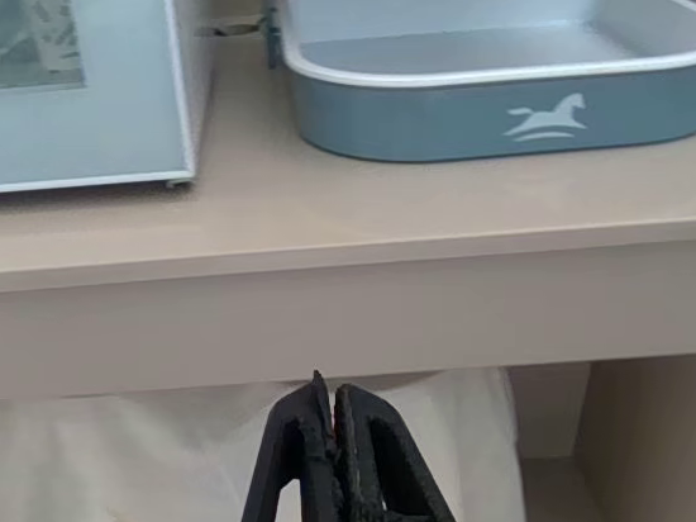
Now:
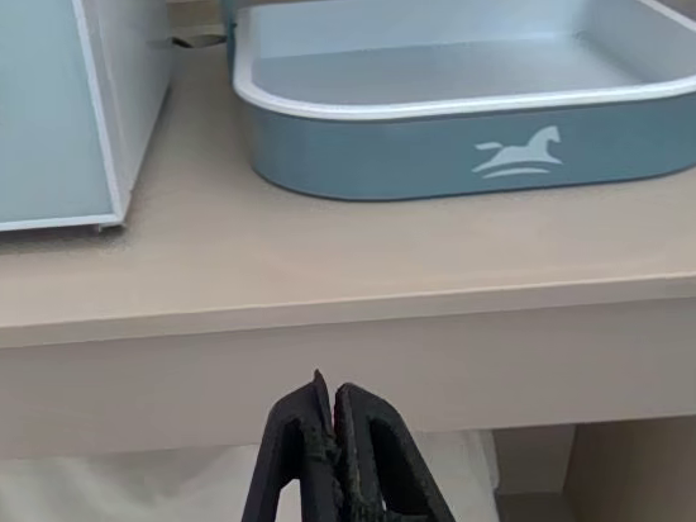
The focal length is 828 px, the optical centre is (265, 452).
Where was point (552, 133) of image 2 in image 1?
[577, 100]
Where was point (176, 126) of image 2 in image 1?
[227, 101]
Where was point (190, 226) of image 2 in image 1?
[249, 183]
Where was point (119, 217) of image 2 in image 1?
[190, 173]
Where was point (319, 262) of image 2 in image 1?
[370, 212]
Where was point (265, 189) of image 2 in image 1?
[313, 154]
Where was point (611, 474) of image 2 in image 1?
[620, 433]
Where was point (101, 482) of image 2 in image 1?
[155, 428]
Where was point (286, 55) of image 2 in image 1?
[319, 40]
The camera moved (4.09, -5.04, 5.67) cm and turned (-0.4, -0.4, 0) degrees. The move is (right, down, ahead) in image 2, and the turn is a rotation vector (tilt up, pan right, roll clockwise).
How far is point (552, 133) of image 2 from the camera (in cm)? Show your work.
Same point in image 1: (577, 100)
Lens distortion: small
Corrected for the turn = (577, 100) rotated by (0.4, 0.4, 0) degrees = (585, 92)
Shift in y = 92 - 133 = -41 px
Pixels from centre = 92 - 452 = -360 px
Depth = (focal length * move down - pixels from centre * move ahead) / shift = (828 * (-5.04) - (-360) * 5.67) / (-41) = (-4173.12 - (-2041.2)) / (-41) = -2131.92 / (-41) = 52.0 cm
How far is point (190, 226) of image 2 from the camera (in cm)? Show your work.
Same point in image 1: (249, 183)
Lens distortion: small
Corrected for the turn = (249, 183) rotated by (0.4, 0.4, 0) degrees = (255, 177)
Shift in x = 255 - 190 = 65 px
Pixels from centre = 255 - 265 = -10 px
Depth = (focal length * move right - pixels from centre * move ahead) / shift = (828 * 4.09 - (-10) * 5.67) / 65 = (3386.52 - (-56.7)) / 65 = 3443.22 / 65 = 53.0 cm
